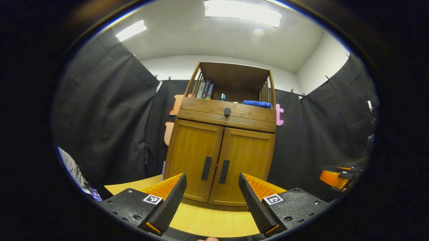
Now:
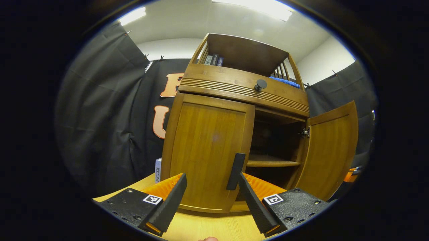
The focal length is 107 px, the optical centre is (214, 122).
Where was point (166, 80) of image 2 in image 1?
[174, 100]
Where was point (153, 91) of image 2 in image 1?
[164, 109]
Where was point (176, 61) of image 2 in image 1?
[181, 82]
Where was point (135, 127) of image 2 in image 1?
[149, 138]
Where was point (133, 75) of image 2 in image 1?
[145, 95]
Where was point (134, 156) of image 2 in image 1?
[147, 161]
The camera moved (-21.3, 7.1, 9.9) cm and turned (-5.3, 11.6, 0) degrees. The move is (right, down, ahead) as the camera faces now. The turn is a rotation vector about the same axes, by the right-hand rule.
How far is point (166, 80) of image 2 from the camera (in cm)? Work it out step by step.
Same point in image 1: (174, 100)
Lens distortion: too large to triangulate
Estimated depth ≈ 101.4 cm
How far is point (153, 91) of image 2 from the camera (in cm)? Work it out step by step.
Same point in image 1: (164, 109)
Lens distortion: too large to triangulate
Estimated depth ≈ 97.7 cm
